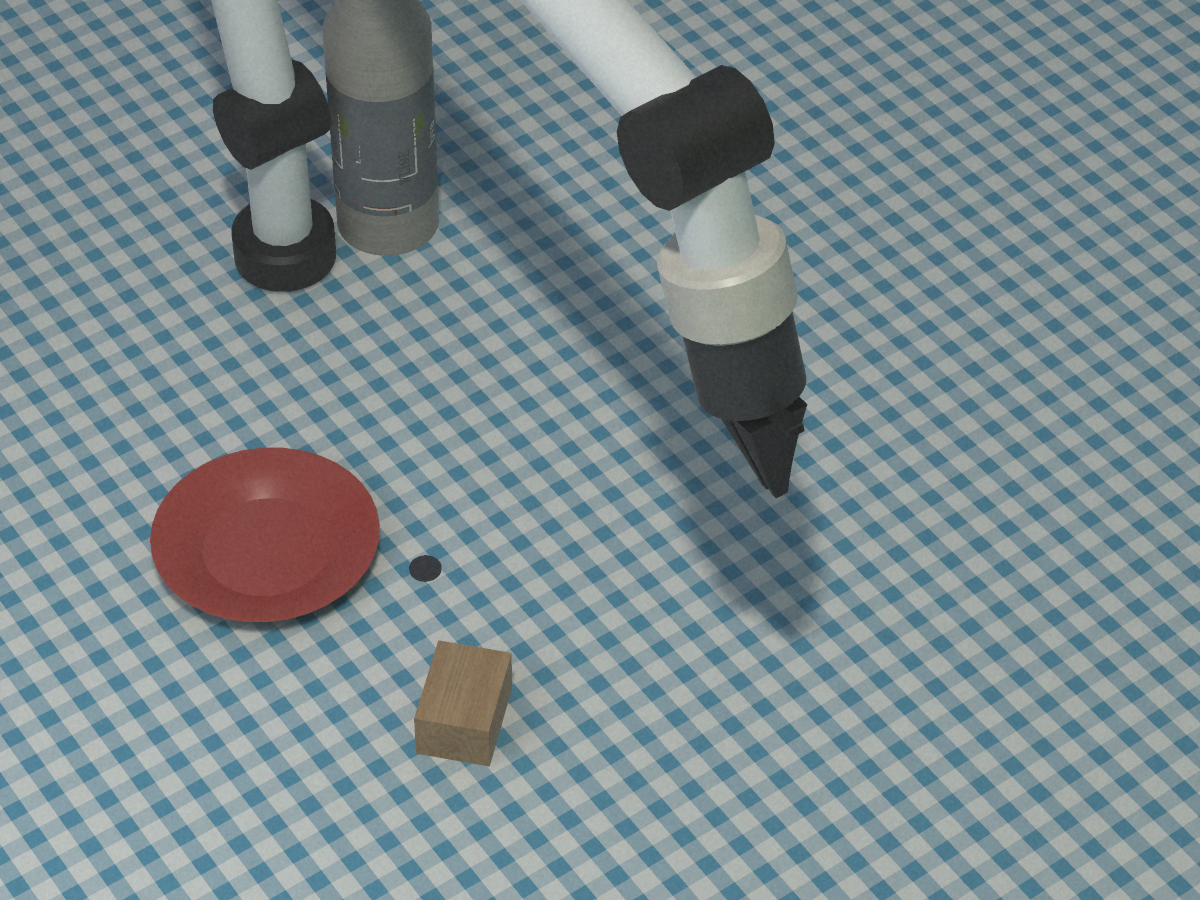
Quick one: depth of point (52,204)?
a: 413 cm
b: 220 cm
=> b: 220 cm
What's the camera depth reading for point (125,846)?
a: 293 cm
b: 182 cm
=> b: 182 cm
Depth of point (288,17) minus depth of the block at (463,703)?
a: 19 cm
b: 30 cm
c: 81 cm
d: 50 cm
=> d: 50 cm
Range to the coin at (425,568)?
a: 100 cm
b: 197 cm
=> b: 197 cm
What's the distance from my viewpoint to the plate at (264,534)?
a: 199 cm
b: 343 cm
=> a: 199 cm
Need depth of point (715,680) from the camera.
a: 191 cm
b: 136 cm
=> a: 191 cm
